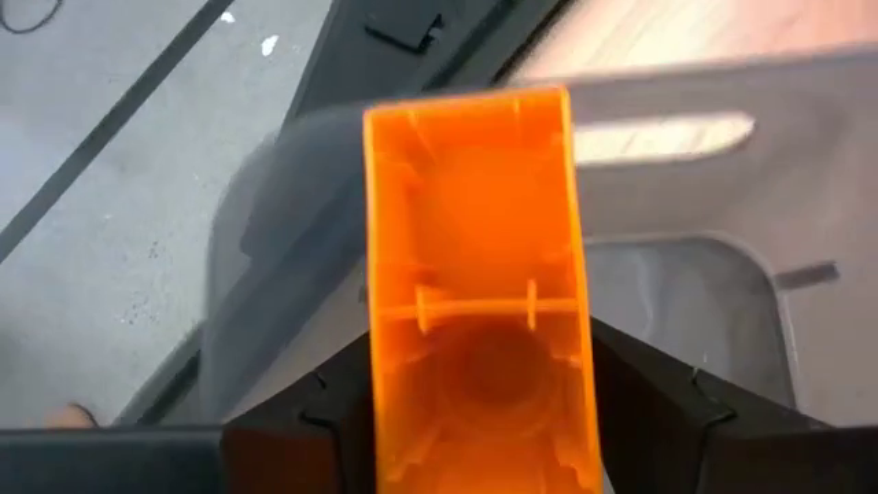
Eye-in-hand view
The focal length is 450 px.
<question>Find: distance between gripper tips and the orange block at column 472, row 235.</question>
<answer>~3.1 cm.</answer>
